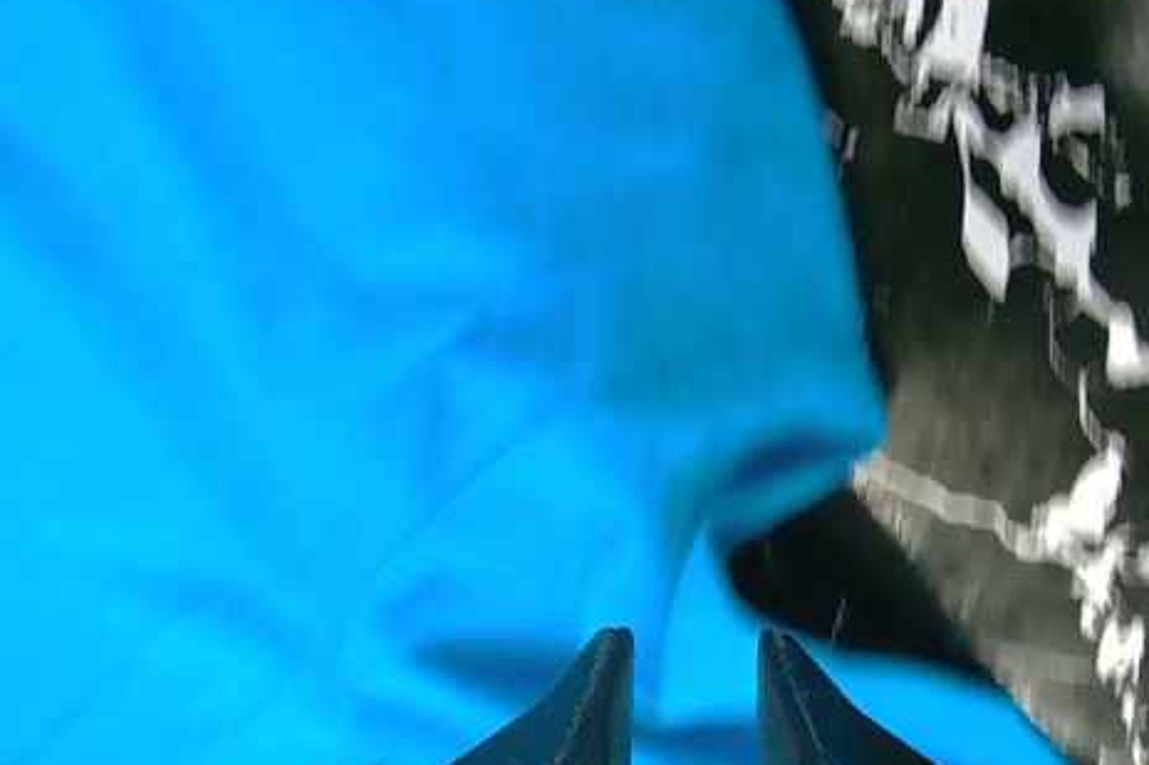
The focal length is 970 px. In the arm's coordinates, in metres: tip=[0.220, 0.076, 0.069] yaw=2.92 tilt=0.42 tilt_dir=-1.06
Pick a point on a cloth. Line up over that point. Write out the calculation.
Cloth: at (382, 298)
Spot straight below the gripper: (759, 517)
Offset right in the picture ≈ -0.076 m
Offset up in the picture ≈ 0.035 m
Picture right, in the arm's axes = (cos(yaw), sin(yaw)) = (cos(2.92), sin(2.92)) = (-0.976, 0.220)
Picture up, in the arm's axes = (-sin(yaw), cos(yaw)) = (-0.220, -0.976)
Move = offset right × picture right + offset up × picture up = -0.076 × (-0.976, 0.220) + 0.035 × (-0.220, -0.976) = (0.066, -0.051) m
New position = tip + move = (0.220, 0.076) + (0.066, -0.051) = (0.286, 0.025) m
Length of the move = √(0.066² + (-0.051)²) = 0.083 m
Already lined up (within 0.02 m)? 0.083 ≥ 0.02, so no
